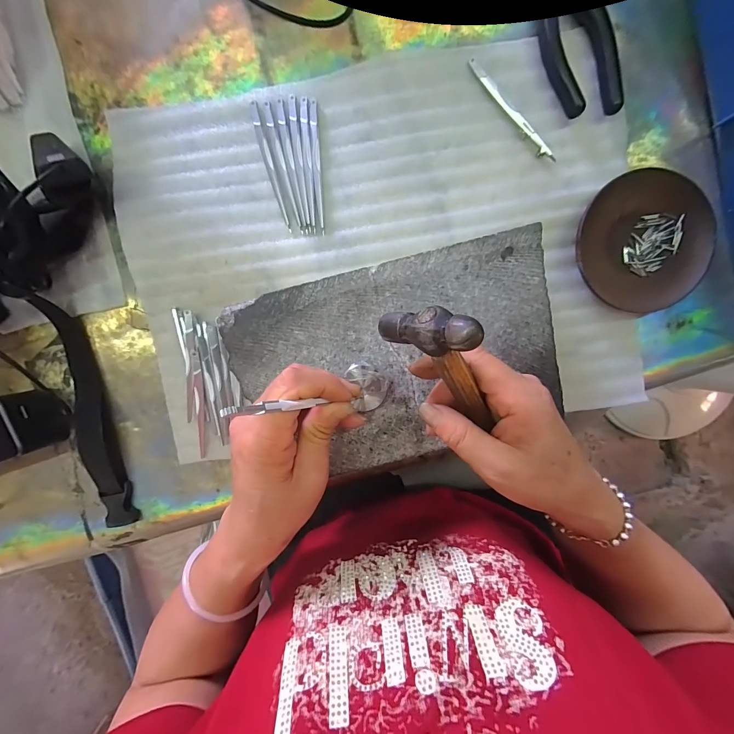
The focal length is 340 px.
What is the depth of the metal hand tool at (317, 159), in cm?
28.9
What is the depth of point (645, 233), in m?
0.28
